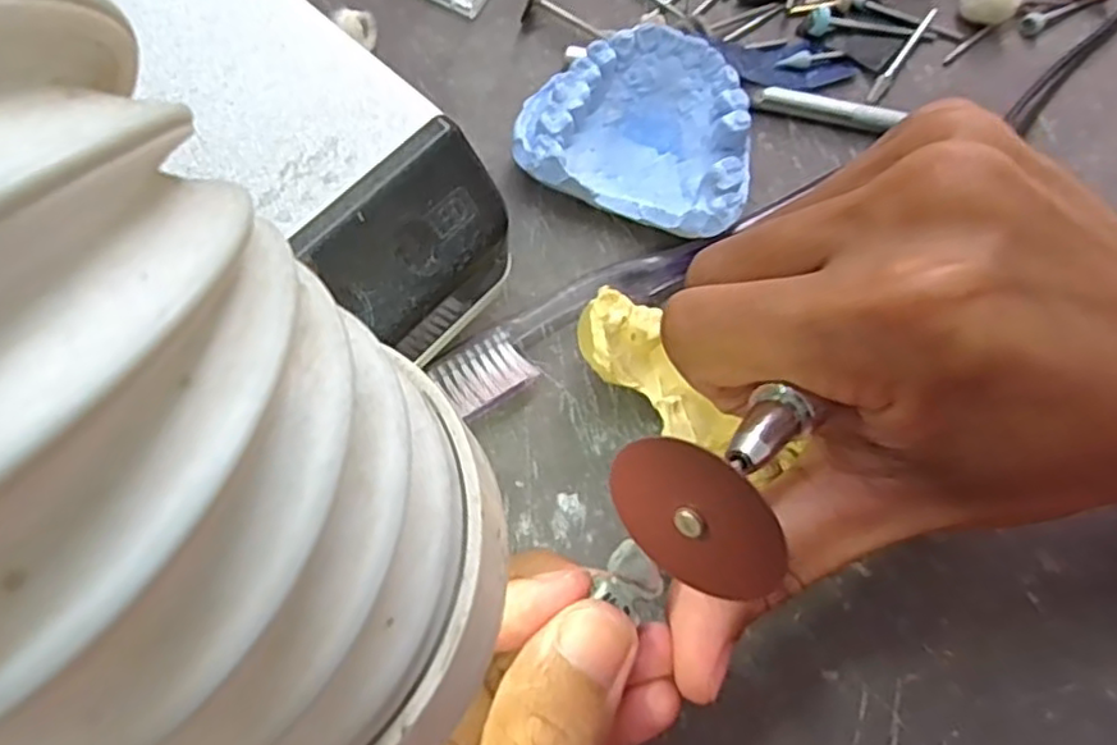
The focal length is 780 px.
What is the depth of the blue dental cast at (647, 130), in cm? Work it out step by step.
Endpoints: (512, 132), (751, 130)
Actual size ~ 7.3 cm
Size in the image = sqrt((751 - 512)**2 + (132 - 130)**2) = 239 px
Distance from the camera = focal length * actual size / size in the image = 780 * 7.3 / 239 = 23.8 cm
